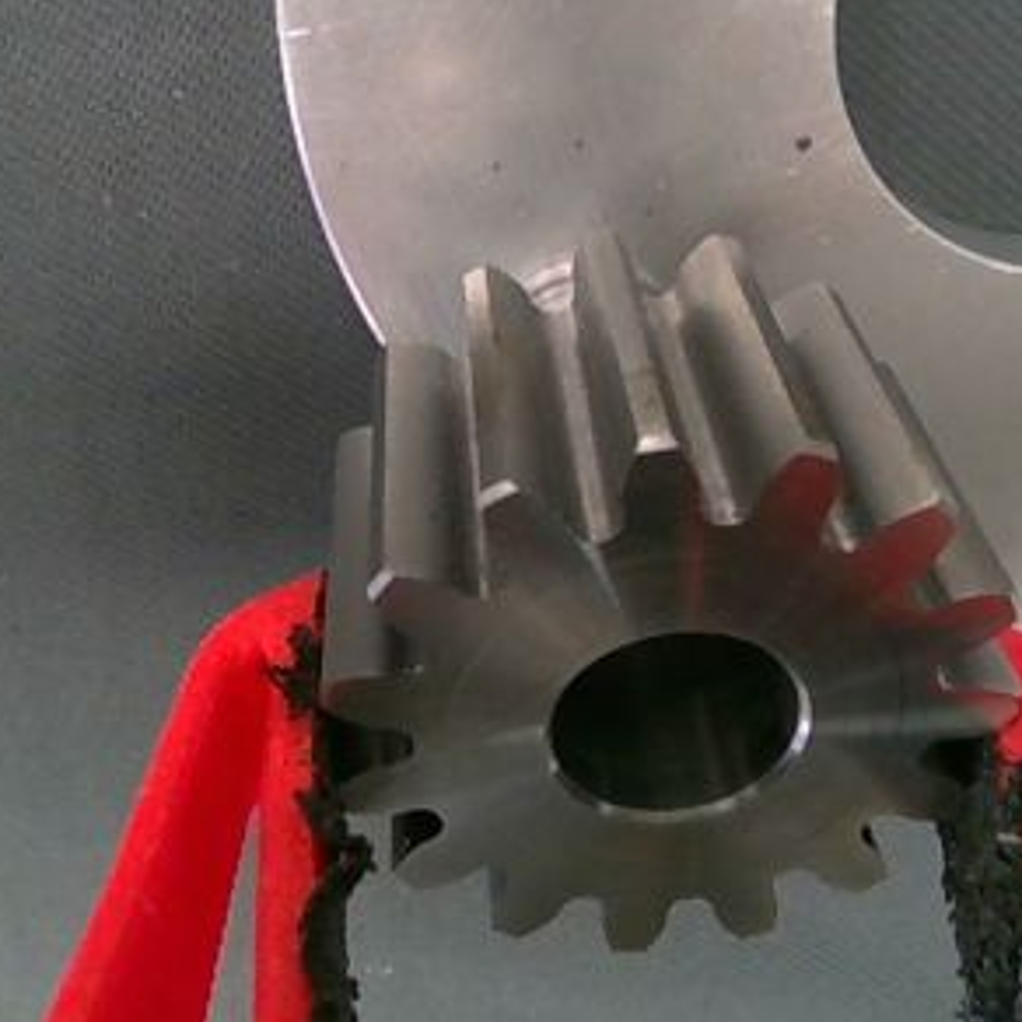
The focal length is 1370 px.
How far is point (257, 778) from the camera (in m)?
0.079
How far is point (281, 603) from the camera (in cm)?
8.9
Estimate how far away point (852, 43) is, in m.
0.114
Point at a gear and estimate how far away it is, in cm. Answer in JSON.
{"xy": [663, 614], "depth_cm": 7.6}
